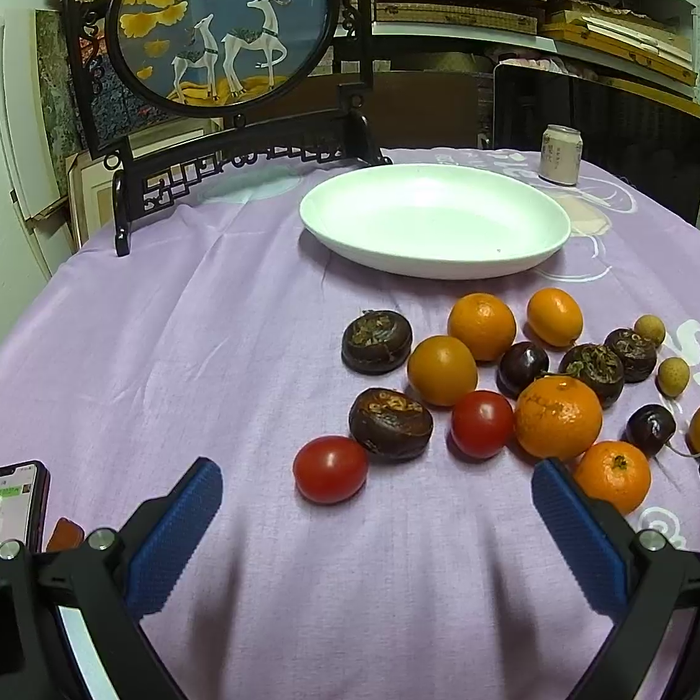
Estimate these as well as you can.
The breadth of the red tomato is about 3.2 cm.
From the camera's viewpoint, the farther of the red tomato and the table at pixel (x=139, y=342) is the table.
